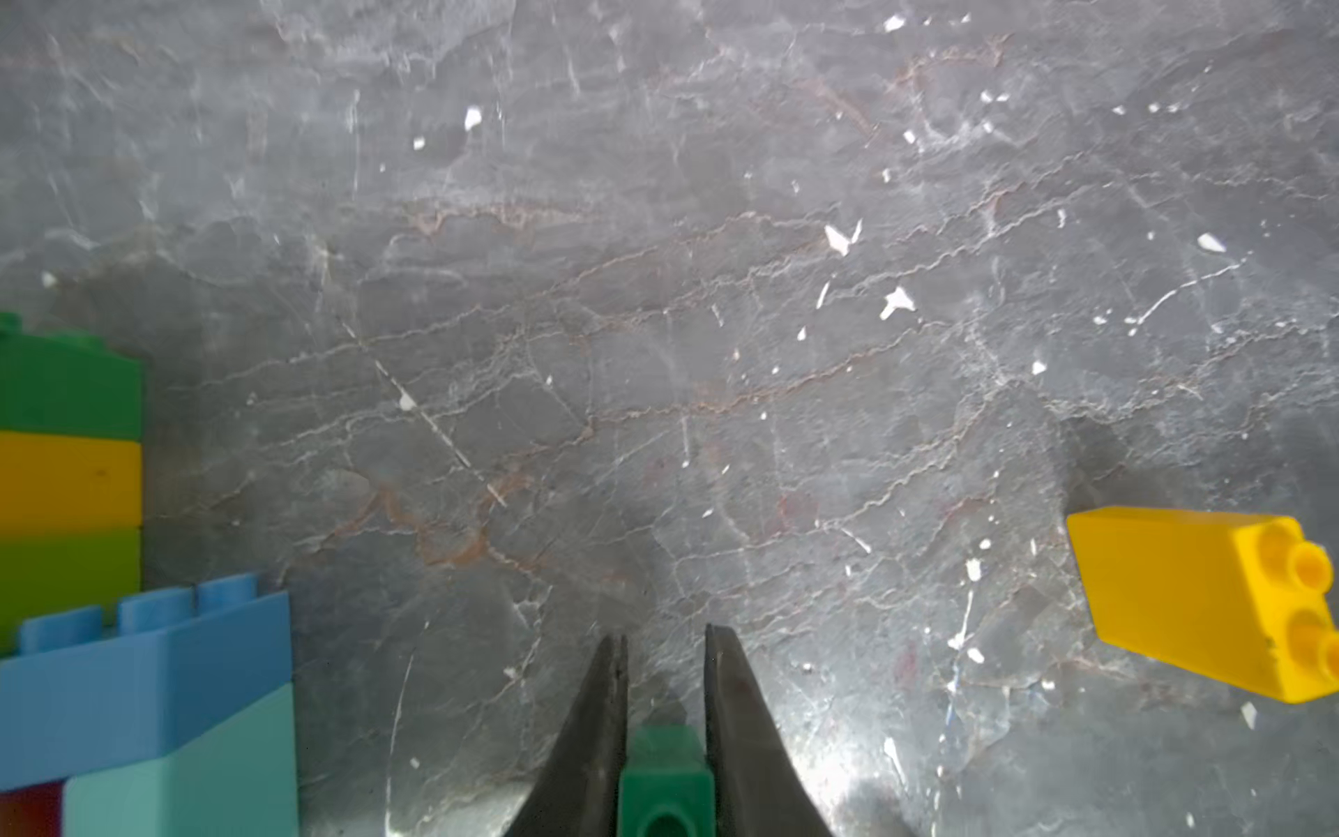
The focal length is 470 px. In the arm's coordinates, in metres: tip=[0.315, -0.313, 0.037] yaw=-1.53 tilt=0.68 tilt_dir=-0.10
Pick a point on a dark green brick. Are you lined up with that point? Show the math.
Dark green brick: at (664, 791)
Where the gripper would land if lowered vertically: (658, 635)
Offset right in the picture ≈ -0.004 m
Offset up in the picture ≈ -0.006 m
Picture right, in the arm's axes = (cos(yaw), sin(yaw)) = (cos(-1.53), sin(-1.53)) = (0.041, -0.999)
Picture up, in the arm's axes = (-sin(yaw), cos(yaw)) = (0.999, 0.041)
Move = offset right × picture right + offset up × picture up = -0.004 × (0.041, -0.999) + (-0.006) × (0.999, 0.041) = (-0.006, 0.004) m
New position = tip + move = (0.315, -0.313) + (-0.006, 0.004) = (0.309, -0.309) m
Distance to move = √((-0.006)² + 0.004²) = 0.007 m
Lined up (within 0.02 m)? 0.007 < 0.02, so yes
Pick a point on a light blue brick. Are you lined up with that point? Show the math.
Light blue brick: at (197, 768)
Where the gripper would land if lowered vertically: (658, 635)
Offset right in the picture ≈ -0.086 m
Offset up in the picture ≈ -0.013 m
Picture right, in the arm's axes = (cos(yaw), sin(yaw)) = (cos(-1.53), sin(-1.53)) = (0.041, -0.999)
Picture up, in the arm's axes = (-sin(yaw), cos(yaw)) = (0.999, 0.041)
Move = offset right × picture right + offset up × picture up = -0.086 × (0.041, -0.999) + (-0.013) × (0.999, 0.041) = (-0.017, 0.085) m
New position = tip + move = (0.315, -0.313) + (-0.017, 0.085) = (0.298, -0.228) m
Distance to move = √((-0.017)² + 0.085²) = 0.087 m
Lined up (within 0.02 m)? 0.087 ≥ 0.02, so no
